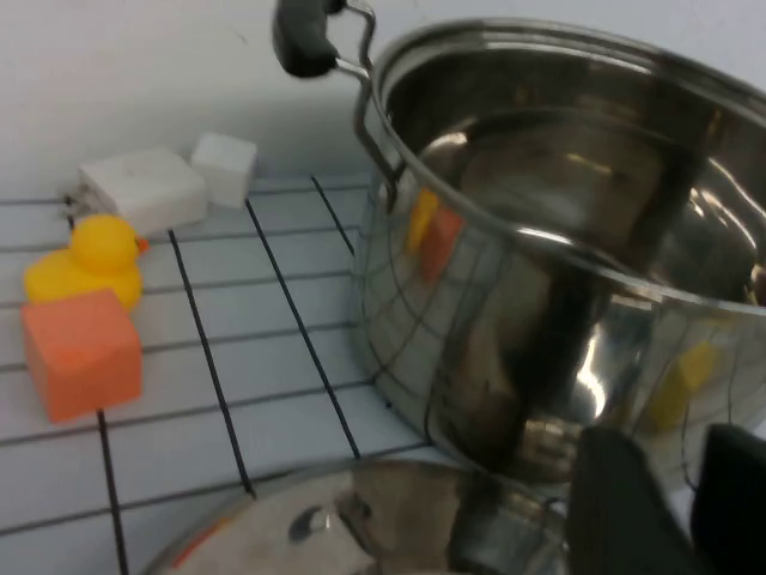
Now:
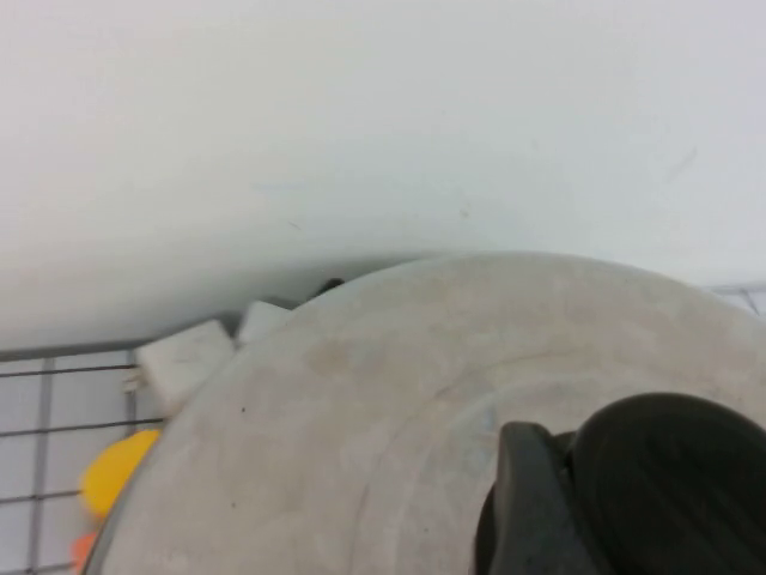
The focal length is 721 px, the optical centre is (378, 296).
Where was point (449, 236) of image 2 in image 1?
hidden
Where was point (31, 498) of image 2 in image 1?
out of view
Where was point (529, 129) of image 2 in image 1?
out of view
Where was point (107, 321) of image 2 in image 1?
[35, 156]
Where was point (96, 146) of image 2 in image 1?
out of view
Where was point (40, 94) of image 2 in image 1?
out of view
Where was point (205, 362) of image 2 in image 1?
[159, 177]
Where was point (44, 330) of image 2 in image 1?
out of view
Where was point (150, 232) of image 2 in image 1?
[86, 19]
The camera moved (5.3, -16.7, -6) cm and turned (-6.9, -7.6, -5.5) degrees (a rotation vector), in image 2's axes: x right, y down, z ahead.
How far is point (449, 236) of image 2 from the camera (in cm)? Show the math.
In image 1: hidden, so can't triangulate
Depth by eye ≈ 50.3 cm
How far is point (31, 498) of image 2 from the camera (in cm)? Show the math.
In image 1: out of view, so can't triangulate
Depth by eye ≈ 42.1 cm
